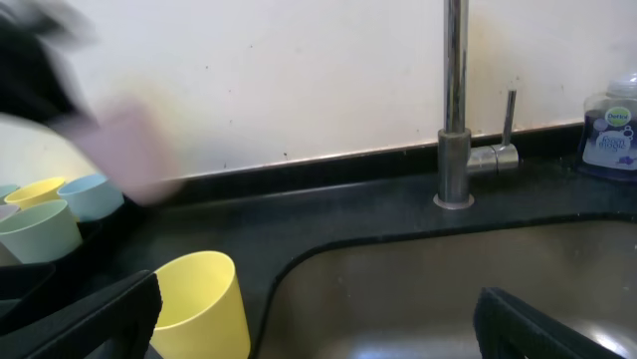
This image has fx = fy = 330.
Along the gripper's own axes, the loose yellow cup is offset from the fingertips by 101mm to the left, 139mm down and 123mm forward.
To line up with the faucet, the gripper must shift right.
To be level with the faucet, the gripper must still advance 285mm.
